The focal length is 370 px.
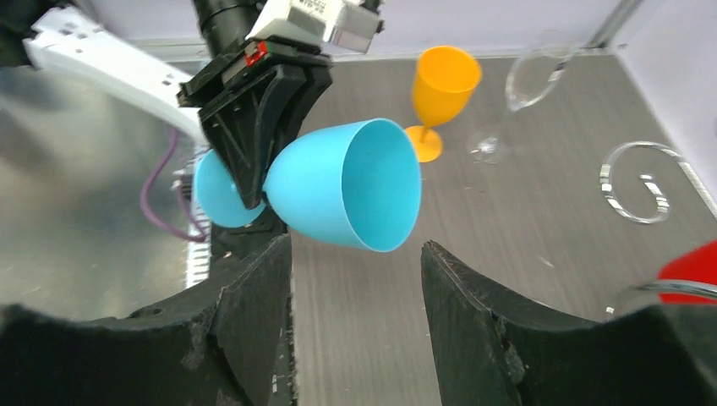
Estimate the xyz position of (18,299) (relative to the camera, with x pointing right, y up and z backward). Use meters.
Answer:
(-0.430, -0.119, -0.456)

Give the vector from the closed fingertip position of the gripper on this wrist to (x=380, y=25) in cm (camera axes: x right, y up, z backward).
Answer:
(1.5, 12.9, -7.9)

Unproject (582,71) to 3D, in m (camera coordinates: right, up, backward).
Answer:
(0.457, 0.273, -0.745)

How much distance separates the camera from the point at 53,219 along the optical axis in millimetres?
507

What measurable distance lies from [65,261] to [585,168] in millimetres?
808

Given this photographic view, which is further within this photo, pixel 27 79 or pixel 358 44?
pixel 27 79

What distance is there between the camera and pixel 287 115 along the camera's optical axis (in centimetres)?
27.6

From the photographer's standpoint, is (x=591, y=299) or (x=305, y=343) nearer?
(x=305, y=343)

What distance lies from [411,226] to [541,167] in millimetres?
474

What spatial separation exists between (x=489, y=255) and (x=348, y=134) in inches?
16.01

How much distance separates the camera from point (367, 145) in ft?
0.807

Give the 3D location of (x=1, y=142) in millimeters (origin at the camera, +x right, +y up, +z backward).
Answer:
(-549, 94, -554)

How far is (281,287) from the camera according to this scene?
13.3 cm

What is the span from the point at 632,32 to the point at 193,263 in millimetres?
947

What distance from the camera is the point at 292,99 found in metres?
0.270

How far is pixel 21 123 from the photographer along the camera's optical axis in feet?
1.883

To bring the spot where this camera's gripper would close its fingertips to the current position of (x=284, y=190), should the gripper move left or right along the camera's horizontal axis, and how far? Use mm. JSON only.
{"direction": "left", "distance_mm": 44}

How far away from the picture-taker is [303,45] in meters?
0.248

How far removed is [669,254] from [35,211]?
94.6 cm

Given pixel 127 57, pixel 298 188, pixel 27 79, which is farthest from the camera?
pixel 27 79

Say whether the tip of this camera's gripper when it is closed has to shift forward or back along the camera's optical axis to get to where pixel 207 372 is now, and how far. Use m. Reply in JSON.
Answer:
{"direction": "back", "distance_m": 0.080}

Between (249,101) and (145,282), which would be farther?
(145,282)

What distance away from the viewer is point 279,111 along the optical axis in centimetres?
26.3

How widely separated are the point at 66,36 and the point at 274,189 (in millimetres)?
325

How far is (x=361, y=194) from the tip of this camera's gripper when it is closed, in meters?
0.125

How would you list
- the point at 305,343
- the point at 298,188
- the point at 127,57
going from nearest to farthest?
1. the point at 298,188
2. the point at 127,57
3. the point at 305,343

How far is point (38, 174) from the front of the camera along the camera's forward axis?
536 millimetres
